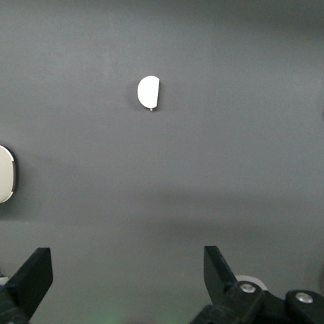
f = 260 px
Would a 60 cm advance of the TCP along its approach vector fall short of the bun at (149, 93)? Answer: Nope.
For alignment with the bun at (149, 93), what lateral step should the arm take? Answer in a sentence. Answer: Measured sideways from the fingers, the position of the bun at (149, 93) is 0.018 m right.
